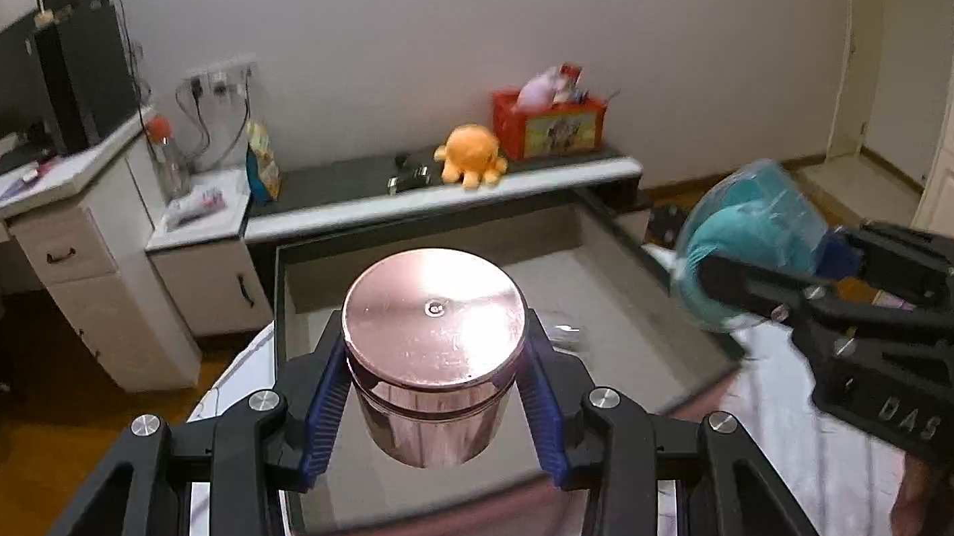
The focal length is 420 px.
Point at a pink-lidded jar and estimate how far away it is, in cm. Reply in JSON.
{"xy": [433, 321], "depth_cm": 9.7}
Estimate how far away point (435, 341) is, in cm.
9.3
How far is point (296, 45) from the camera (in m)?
1.113
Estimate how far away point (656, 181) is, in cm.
169.7
